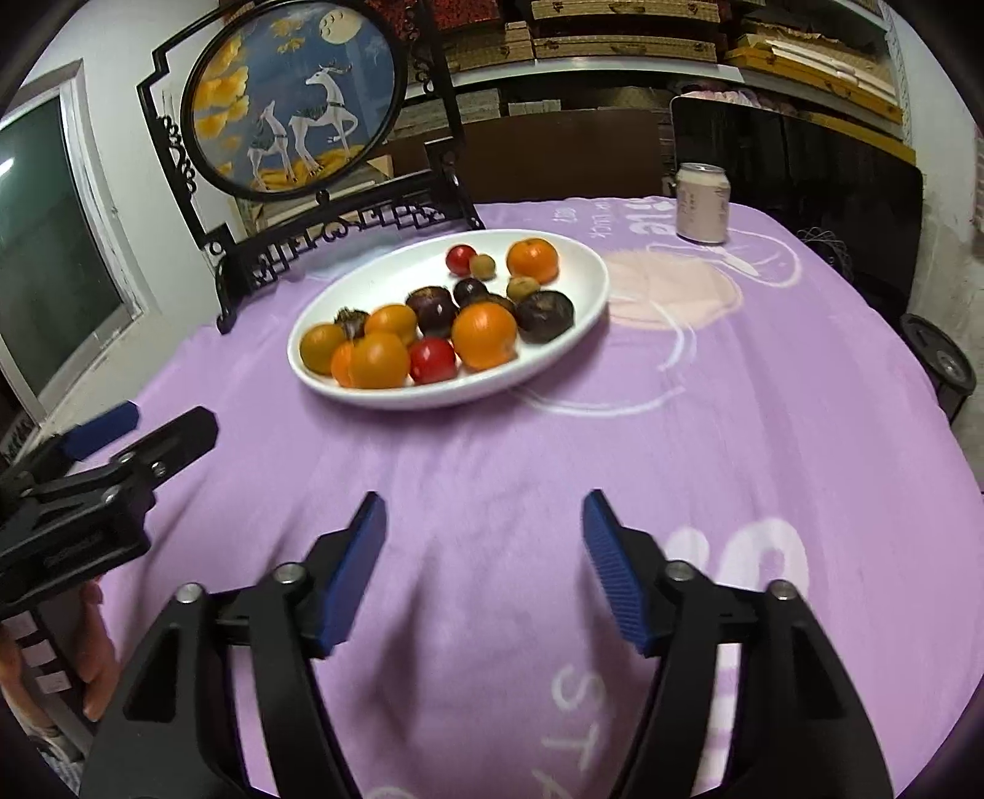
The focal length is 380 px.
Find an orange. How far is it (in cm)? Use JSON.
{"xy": [483, 331], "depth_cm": 21.9}
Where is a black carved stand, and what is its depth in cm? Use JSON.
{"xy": [425, 198], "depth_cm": 46.7}
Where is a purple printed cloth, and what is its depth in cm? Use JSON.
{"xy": [749, 417], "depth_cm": 17.8}
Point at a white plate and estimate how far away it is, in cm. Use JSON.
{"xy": [384, 281], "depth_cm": 36.3}
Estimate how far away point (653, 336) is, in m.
0.247
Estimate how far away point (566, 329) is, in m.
0.241
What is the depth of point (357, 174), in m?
1.039
